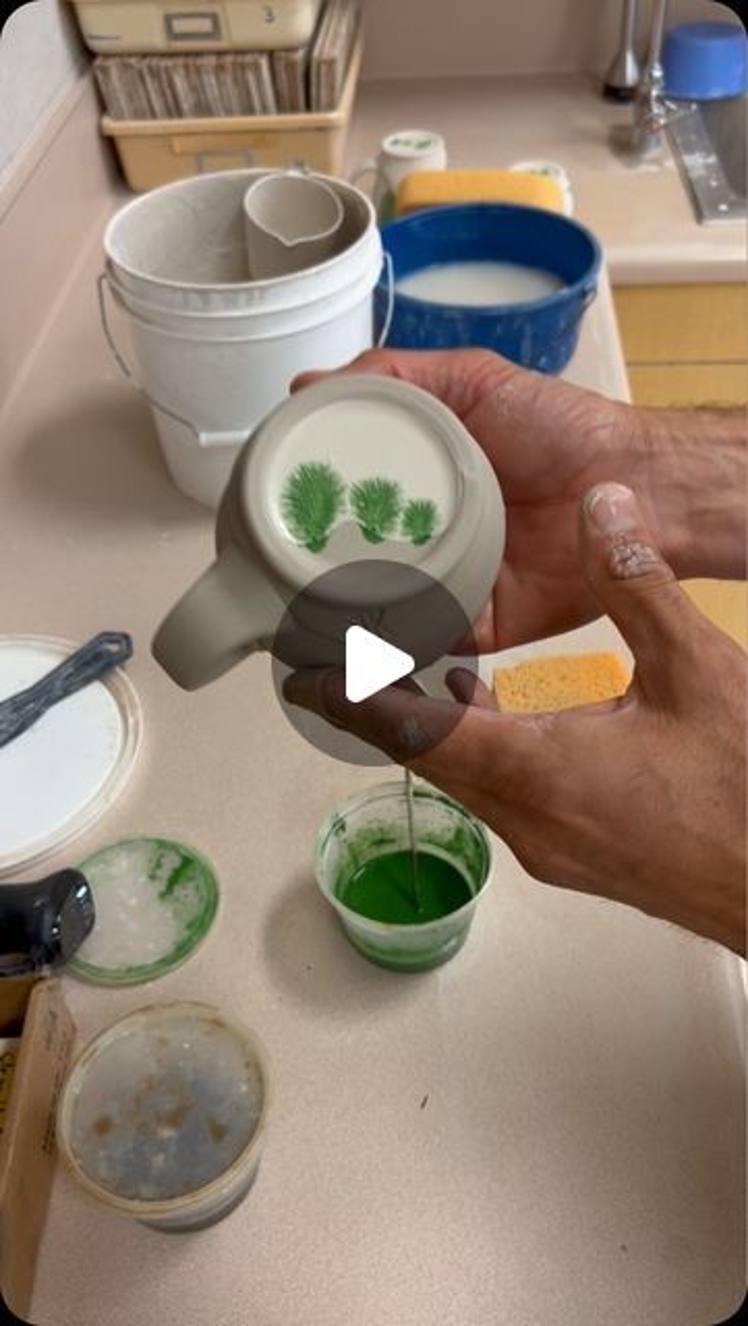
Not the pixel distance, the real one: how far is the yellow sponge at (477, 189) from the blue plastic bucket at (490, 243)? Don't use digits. seven centimetres
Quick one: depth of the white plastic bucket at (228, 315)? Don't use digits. one hundred nine centimetres
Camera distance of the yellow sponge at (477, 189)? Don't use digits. one hundred forty-three centimetres
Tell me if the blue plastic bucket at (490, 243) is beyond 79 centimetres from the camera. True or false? true
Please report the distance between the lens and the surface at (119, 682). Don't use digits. one hundred eleven centimetres
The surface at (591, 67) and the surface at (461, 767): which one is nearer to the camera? the surface at (461, 767)
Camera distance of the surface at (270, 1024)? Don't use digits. ninety-four centimetres
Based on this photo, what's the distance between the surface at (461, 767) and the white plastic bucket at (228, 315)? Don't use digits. forty-three centimetres
